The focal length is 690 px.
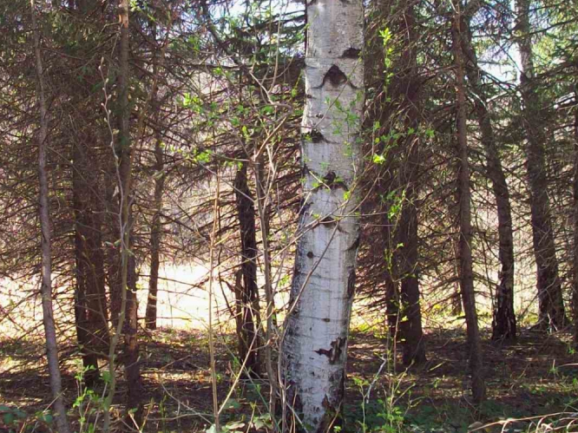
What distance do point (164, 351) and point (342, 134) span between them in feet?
30.9

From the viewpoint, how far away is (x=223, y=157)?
498 cm

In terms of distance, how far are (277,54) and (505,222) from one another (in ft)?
31.5

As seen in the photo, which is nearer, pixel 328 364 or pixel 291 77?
pixel 328 364

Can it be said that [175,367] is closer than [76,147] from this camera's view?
No

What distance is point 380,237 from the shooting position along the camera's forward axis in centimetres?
1017

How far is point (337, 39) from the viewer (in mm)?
5438

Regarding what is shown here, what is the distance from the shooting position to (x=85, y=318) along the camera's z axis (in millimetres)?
11286

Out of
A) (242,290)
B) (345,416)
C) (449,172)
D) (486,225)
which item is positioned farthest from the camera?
(486,225)

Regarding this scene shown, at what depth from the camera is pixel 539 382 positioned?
10.9m

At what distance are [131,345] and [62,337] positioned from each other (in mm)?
5336

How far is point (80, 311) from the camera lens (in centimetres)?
1143

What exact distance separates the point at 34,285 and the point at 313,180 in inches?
318

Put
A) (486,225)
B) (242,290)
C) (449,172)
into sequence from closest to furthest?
(242,290) → (449,172) → (486,225)

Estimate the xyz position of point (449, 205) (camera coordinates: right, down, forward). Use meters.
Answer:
(2.23, -0.17, 9.86)

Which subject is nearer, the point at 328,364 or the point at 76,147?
the point at 328,364

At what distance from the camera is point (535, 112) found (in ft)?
36.6

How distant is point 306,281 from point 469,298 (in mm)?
4582

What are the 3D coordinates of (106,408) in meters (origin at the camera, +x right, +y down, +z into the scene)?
(-0.81, 0.84, 3.04)

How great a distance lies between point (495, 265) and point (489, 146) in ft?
6.08

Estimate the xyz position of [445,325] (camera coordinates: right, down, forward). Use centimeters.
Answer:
(353, 246, 1617)

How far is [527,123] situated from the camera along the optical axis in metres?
11.3

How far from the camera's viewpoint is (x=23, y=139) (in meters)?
9.43
